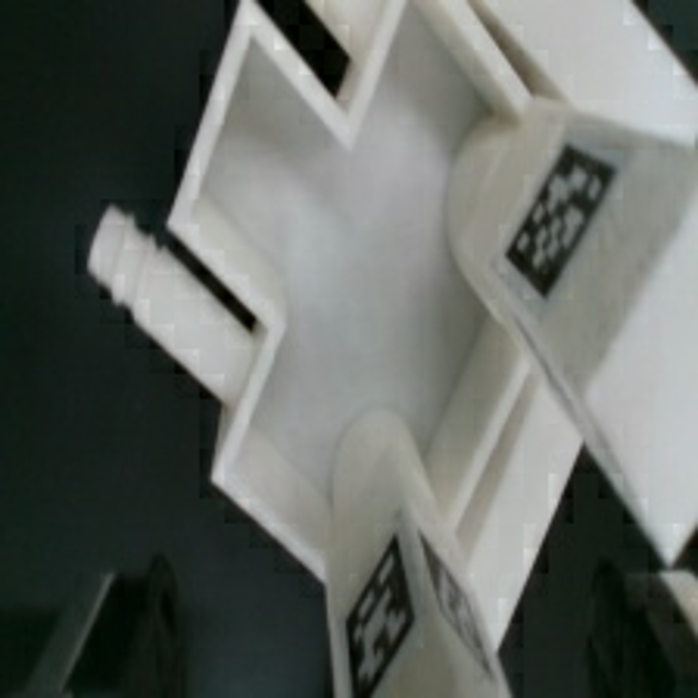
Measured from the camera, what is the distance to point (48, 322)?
158 millimetres

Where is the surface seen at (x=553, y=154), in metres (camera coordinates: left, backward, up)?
(-0.048, -0.119, 0.026)

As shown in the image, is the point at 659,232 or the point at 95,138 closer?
the point at 659,232

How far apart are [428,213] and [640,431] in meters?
0.089

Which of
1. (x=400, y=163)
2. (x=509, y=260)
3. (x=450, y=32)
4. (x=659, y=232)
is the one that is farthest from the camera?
(x=400, y=163)

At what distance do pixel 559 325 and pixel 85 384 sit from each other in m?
0.145

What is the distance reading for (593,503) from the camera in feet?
0.663

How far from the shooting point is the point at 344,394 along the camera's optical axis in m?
0.176

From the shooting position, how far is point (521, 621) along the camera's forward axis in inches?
8.22

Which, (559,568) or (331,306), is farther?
(559,568)

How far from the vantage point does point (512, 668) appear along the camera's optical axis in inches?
8.39

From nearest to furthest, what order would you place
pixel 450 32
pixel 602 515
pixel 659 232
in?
pixel 659 232 < pixel 450 32 < pixel 602 515

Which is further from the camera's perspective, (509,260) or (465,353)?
(465,353)

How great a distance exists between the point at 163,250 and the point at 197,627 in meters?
0.086

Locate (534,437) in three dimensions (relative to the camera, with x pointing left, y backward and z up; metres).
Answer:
(-0.058, -0.158, -0.017)

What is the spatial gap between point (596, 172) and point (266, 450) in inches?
4.47

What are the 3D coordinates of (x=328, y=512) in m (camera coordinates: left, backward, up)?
(0.009, -0.176, -0.034)

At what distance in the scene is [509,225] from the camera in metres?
0.124

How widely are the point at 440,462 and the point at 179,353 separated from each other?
90 millimetres

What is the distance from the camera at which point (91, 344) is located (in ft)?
0.527

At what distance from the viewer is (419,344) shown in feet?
0.577

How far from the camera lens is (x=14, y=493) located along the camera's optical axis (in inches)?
6.57

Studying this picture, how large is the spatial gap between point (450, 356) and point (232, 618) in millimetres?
99
